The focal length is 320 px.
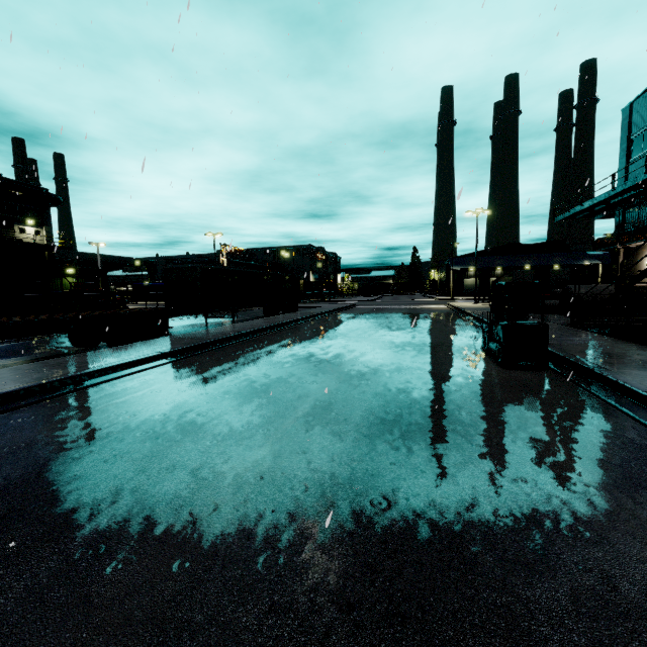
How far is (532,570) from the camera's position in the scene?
7.91 ft

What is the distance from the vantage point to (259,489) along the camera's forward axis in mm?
3479

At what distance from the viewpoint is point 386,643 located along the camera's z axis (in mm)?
1939

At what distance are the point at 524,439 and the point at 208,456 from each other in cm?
429

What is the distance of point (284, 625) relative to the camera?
2.06m

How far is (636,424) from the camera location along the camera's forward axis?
4.88m

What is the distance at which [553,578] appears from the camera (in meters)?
2.34

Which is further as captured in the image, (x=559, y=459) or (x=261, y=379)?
(x=261, y=379)

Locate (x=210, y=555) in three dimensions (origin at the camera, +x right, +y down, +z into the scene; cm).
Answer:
(-91, 188, 262)

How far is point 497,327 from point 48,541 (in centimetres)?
964

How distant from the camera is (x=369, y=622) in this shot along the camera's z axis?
207 cm

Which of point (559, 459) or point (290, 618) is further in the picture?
point (559, 459)

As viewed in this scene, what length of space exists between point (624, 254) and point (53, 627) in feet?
111

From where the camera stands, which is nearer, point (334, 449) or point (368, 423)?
point (334, 449)

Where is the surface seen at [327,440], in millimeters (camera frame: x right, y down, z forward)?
(50, 1658, 4594)

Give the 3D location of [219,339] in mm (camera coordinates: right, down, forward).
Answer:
(-4217, 638, 13164)

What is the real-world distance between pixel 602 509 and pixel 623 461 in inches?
49.3

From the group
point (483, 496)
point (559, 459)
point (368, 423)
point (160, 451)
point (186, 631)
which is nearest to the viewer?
point (186, 631)

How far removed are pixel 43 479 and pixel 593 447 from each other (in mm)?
6798

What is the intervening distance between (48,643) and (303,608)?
157 cm

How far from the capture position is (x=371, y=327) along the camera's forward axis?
1838 cm

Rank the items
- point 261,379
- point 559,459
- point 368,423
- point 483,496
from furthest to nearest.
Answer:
point 261,379 → point 368,423 → point 559,459 → point 483,496

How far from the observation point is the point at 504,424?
4.99 meters
